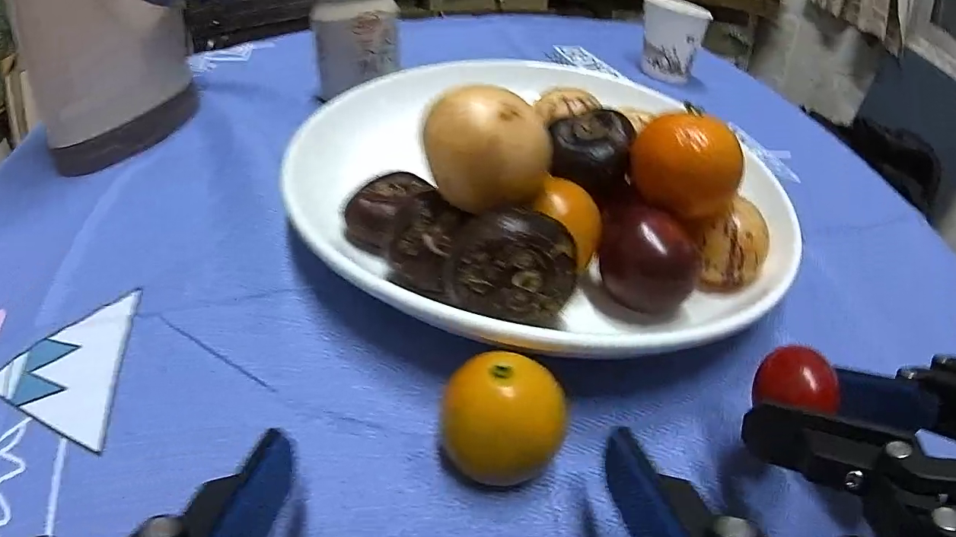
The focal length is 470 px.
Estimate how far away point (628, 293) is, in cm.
15.8
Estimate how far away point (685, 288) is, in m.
0.154
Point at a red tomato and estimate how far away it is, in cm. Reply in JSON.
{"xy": [796, 382], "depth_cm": 10.5}
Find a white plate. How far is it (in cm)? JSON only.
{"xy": [372, 127], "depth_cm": 25.7}
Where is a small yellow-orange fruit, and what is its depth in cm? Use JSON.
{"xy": [503, 417], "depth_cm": 11.8}
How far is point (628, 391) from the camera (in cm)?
16.0
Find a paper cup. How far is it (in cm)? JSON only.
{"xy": [673, 36], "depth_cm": 36.0}
